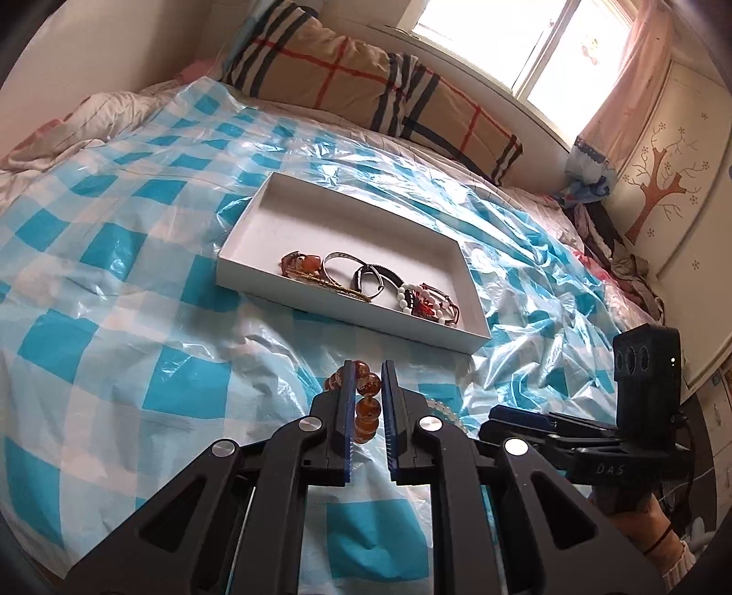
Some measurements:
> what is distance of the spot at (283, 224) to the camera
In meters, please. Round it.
0.32
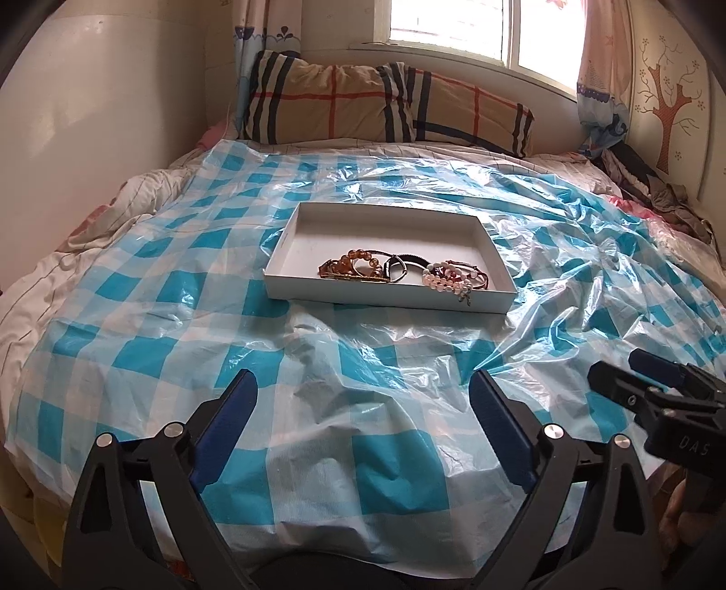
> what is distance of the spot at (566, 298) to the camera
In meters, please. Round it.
0.29
